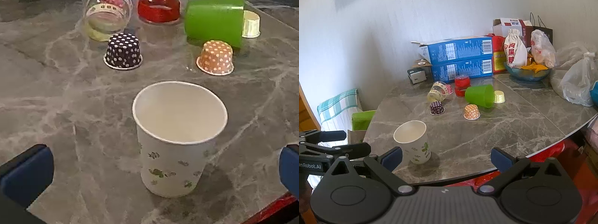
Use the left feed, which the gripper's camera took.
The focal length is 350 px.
Query: What distance is the grey marble table located at (x=1, y=73) from the camera at?
(1) 24 cm
(2) 14 cm
(3) 8 cm
(4) 41 cm
Result: 4
Query: Determine the physical width of the dark dotted paper cup located at (x=124, y=51).
(1) 7 cm
(2) 4 cm
Result: 2
Query: Please estimate how far the dark dotted paper cup located at (x=124, y=51) lies from the grey marble table located at (x=1, y=73).
(1) 63 cm
(2) 40 cm
(3) 25 cm
(4) 16 cm
Result: 4
Query: Tell me the distance from the viewpoint to the green plastic cup located at (x=214, y=19).
(1) 11 cm
(2) 48 cm
(3) 23 cm
(4) 100 cm
Result: 2
Query: What's the distance to the dark dotted paper cup located at (x=124, y=51) from the camera position?
(1) 43 cm
(2) 236 cm
(3) 133 cm
(4) 76 cm
Result: 1
